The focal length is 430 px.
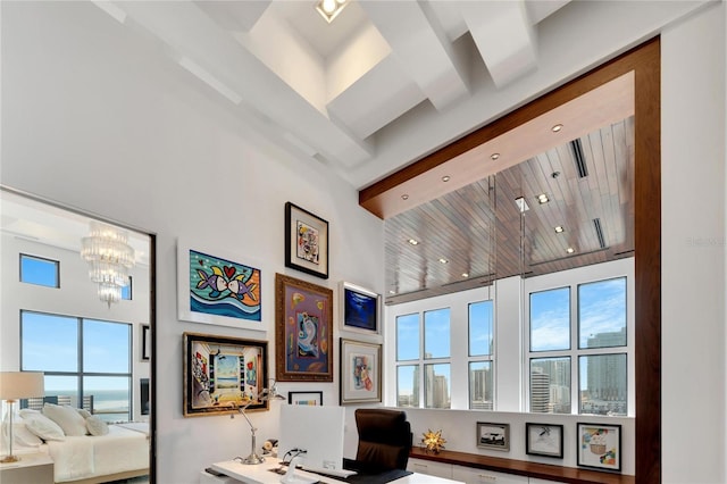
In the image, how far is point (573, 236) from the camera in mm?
5496

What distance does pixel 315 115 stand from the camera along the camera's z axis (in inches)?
125

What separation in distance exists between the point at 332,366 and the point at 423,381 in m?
5.73

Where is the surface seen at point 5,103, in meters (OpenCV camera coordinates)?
(-1.52, -0.58, 1.83)

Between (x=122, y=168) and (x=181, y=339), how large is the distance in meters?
0.98

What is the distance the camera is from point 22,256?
174 centimetres

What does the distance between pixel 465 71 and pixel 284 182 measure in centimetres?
156

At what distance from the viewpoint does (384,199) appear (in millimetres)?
4176

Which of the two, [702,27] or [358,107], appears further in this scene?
[358,107]

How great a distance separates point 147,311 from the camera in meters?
2.27

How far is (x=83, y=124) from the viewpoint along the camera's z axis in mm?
2125

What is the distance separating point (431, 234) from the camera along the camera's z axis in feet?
17.5

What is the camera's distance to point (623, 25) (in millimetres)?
2285

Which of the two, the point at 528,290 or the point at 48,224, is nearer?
the point at 48,224

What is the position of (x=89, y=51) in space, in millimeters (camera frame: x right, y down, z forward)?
(-1387, -962, 2193)

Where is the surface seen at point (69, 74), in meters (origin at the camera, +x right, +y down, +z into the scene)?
(-1.42, -0.81, 2.09)

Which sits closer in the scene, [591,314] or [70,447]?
[70,447]

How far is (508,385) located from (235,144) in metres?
6.13

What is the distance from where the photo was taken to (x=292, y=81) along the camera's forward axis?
9.40 ft

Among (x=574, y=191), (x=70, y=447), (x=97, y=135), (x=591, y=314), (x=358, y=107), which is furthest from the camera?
(x=591, y=314)

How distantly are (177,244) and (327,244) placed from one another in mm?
1509

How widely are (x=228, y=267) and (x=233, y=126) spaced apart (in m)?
0.98

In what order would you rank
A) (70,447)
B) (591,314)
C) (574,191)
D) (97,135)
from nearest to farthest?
(70,447)
(97,135)
(574,191)
(591,314)
